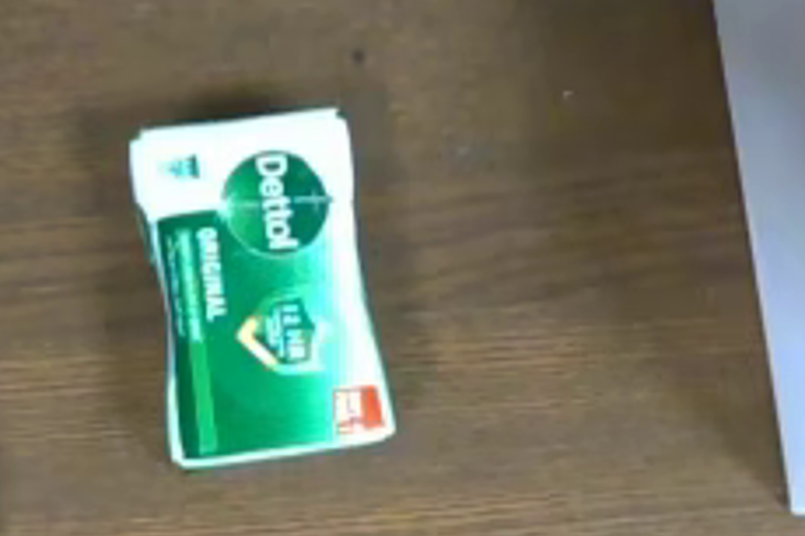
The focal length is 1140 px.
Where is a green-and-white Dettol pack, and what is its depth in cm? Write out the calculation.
Location: (243, 183)
Edges: (239, 125), (285, 455)
Size in pixels = √((285 - 239)² + (455 - 125)²) = 333 px
True size ≈ 8.4 cm
Depth = focal length · true size / size in pixels = 1140 · 8.4 / 333 = 28.8 cm
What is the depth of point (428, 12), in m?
0.331
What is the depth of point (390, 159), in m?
0.322
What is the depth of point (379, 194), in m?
0.320
